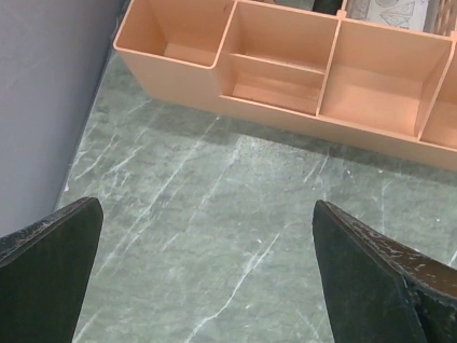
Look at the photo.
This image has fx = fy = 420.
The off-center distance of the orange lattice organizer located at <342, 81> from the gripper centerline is 0.10 m right.
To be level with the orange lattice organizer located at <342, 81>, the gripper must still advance 0.20 m.
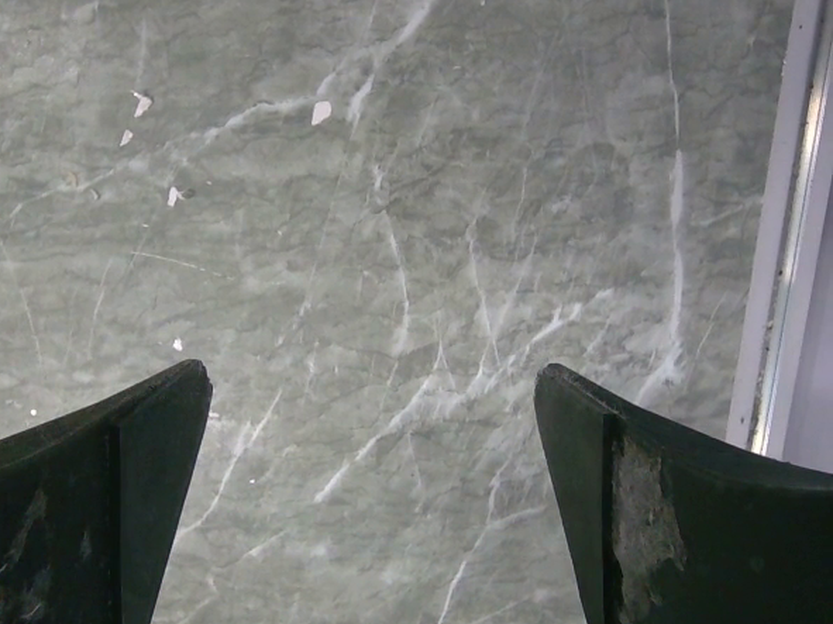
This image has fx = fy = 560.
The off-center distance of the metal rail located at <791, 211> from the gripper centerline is 0.18 m right.
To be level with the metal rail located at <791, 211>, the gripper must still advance 0.11 m.
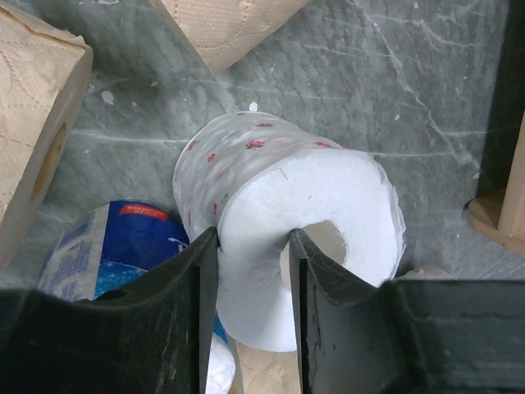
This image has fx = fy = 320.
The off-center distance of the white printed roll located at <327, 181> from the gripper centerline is 0.03 m right.
